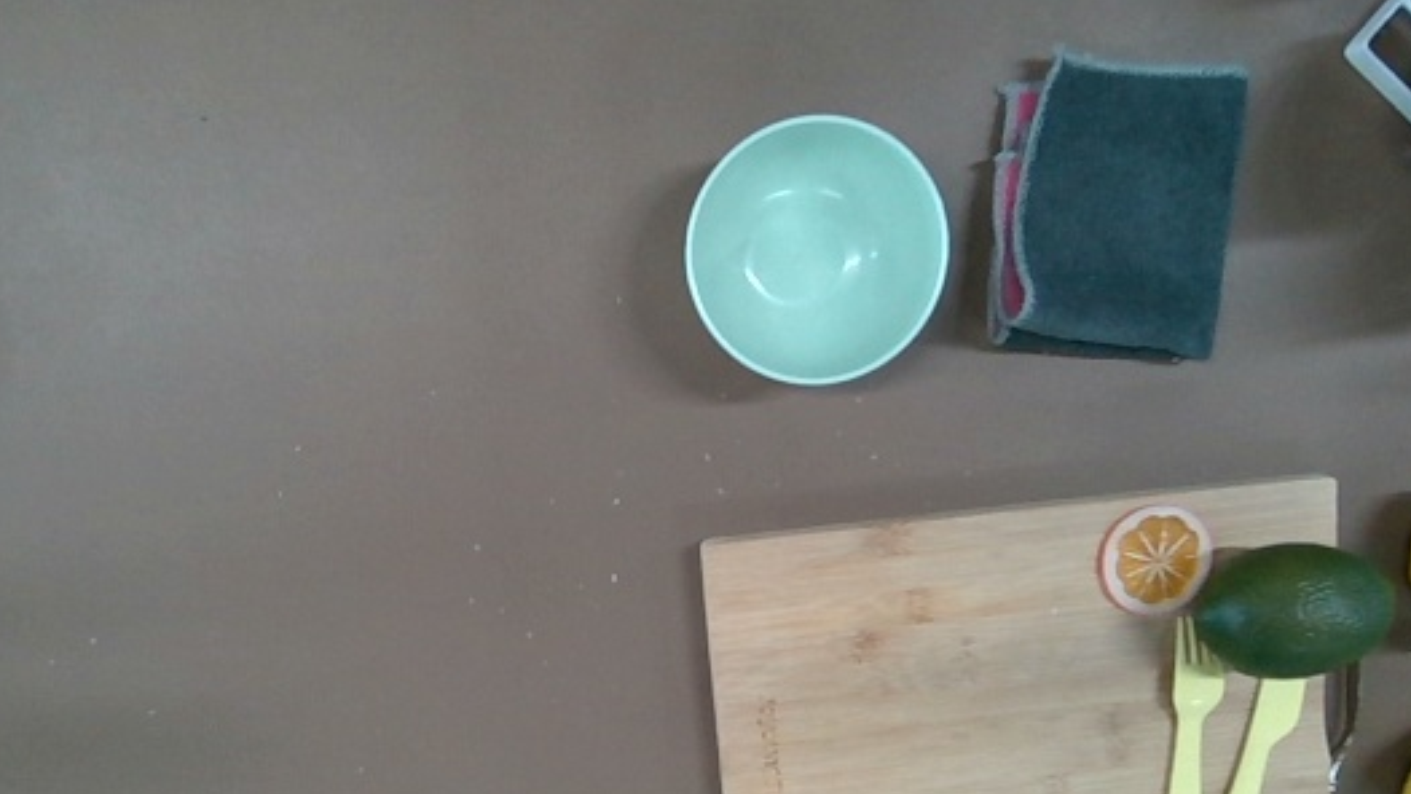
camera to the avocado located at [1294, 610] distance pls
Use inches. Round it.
19 in.
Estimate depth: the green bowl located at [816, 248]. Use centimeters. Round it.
51 cm.
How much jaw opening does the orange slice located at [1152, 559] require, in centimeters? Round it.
6 cm.
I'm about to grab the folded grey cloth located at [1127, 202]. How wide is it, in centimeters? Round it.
12 cm.
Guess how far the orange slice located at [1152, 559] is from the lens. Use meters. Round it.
0.53 m.
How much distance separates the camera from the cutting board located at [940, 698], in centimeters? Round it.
55 cm.
